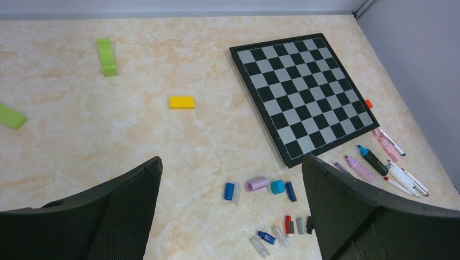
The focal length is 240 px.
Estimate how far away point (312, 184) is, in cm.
13.0
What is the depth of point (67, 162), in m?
0.394
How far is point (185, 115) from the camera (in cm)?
49.1
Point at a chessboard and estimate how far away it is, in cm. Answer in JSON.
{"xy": [317, 115], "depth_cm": 56.9}
